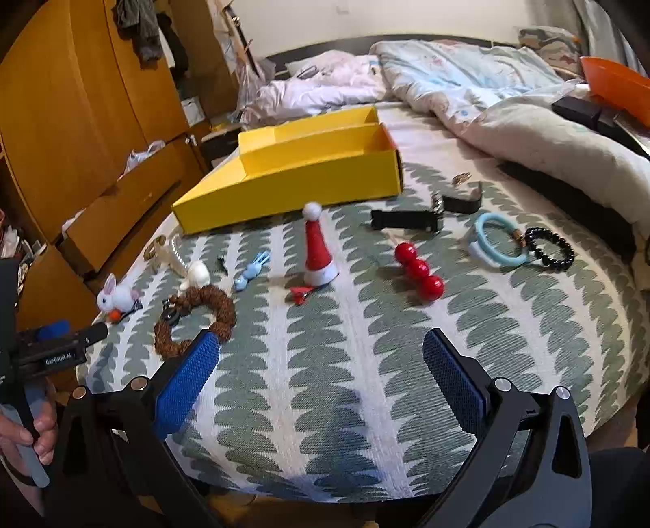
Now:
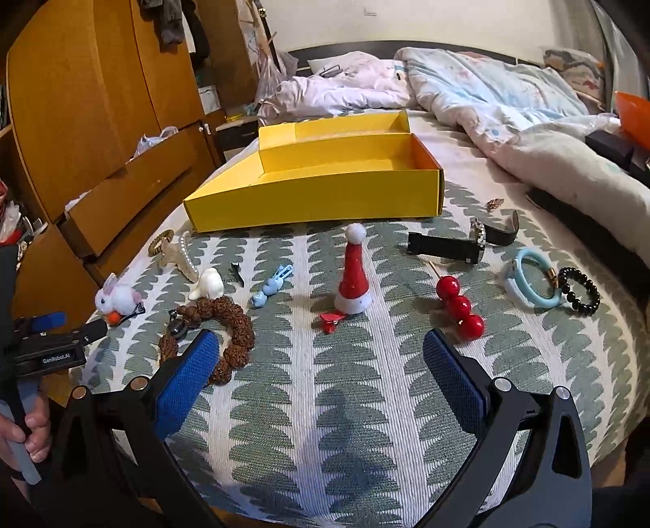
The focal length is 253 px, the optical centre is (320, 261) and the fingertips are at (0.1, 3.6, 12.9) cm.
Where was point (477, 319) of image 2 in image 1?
[435, 280]
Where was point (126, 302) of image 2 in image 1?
[125, 300]
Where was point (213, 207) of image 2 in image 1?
[198, 209]
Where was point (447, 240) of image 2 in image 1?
[405, 212]
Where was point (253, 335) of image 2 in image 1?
[235, 314]
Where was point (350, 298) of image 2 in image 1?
[313, 270]
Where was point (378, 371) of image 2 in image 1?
[344, 333]
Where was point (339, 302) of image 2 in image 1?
[306, 277]
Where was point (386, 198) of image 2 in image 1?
[349, 183]
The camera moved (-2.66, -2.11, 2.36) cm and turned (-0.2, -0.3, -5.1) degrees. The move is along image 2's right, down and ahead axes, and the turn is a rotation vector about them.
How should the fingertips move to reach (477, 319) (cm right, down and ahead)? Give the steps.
Same point in image 1: (435, 280)
Lens distortion: too large to triangulate
Depth by eye ≈ 15.2 cm
Right of the camera ≈ 11.2 cm
Down from the camera ≈ 4.2 cm
Offset = (right, down, depth) − fingertips = (11.2, 4.2, 15.2) − (0.1, 3.6, 12.9) = (11.1, 0.6, 2.3) cm
Is that point where the fingertips would close? no
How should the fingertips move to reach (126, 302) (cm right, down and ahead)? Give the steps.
Same point in image 1: (125, 300)
Lens distortion: too large to triangulate
Depth by eye ≈ 21.6 cm
Right of the camera ≈ -21.6 cm
Down from the camera ≈ 4.6 cm
Offset = (right, down, depth) − fingertips = (-21.6, 4.6, 21.6) − (0.1, 3.6, 12.9) = (-21.7, 1.0, 8.7) cm
Is that point where the fingertips would close? no
